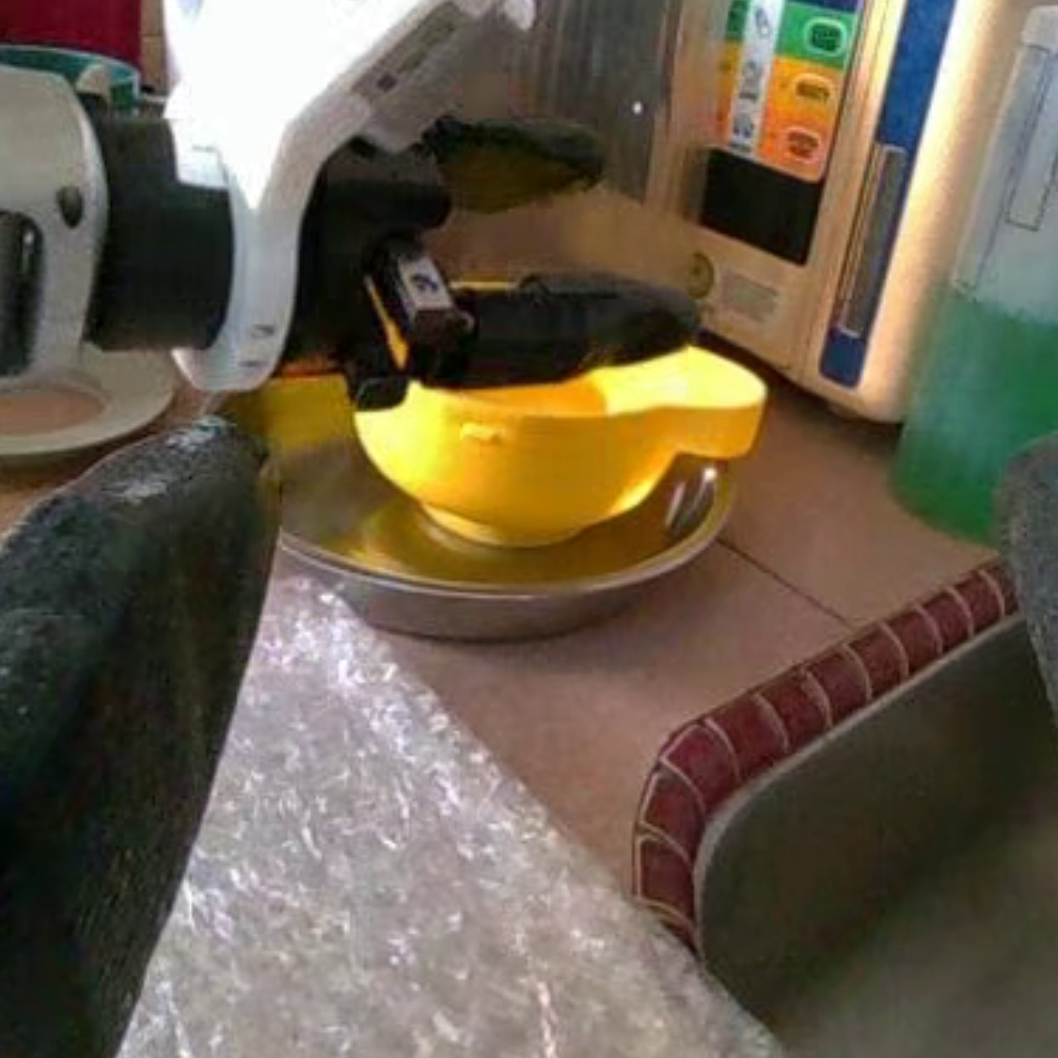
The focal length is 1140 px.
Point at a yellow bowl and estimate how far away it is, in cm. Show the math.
Location: (548, 433)
Endpoints: (382, 476), (759, 428)
Size in the image = sqrt((759 - 382)**2 + (476 - 428)**2) = 380 px
Real size ~ 11.1 cm
Depth = focal length * real size / size in the image = 1140 * 11.1 / 380 = 33.3 cm
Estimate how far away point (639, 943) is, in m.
0.206
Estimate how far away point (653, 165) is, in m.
0.437
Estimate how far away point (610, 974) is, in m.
0.200
